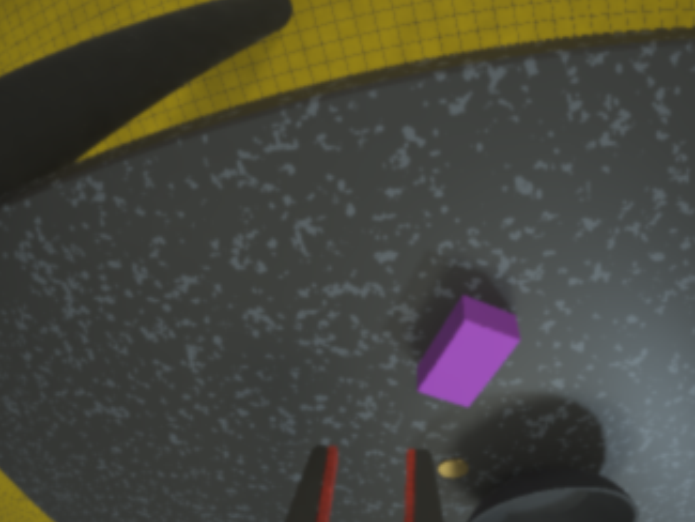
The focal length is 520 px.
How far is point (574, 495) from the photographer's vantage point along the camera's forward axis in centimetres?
31.1

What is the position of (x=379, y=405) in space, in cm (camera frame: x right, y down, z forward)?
(1.7, 8.0, 28.4)

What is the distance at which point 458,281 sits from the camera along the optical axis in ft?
0.762

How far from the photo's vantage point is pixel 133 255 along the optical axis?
9.77 inches

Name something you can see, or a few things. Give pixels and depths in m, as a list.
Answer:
- block [467, 351]: 0.230 m
- coin [454, 467]: 0.306 m
- bowl [548, 520]: 0.328 m

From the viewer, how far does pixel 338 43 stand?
928 millimetres

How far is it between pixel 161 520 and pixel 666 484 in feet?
1.366

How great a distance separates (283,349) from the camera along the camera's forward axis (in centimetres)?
26.9

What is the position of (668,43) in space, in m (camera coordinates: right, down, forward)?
(0.119, -0.085, 0.161)

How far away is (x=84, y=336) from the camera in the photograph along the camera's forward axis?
0.939 feet

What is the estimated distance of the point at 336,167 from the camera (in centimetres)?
21.0

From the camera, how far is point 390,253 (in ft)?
0.752
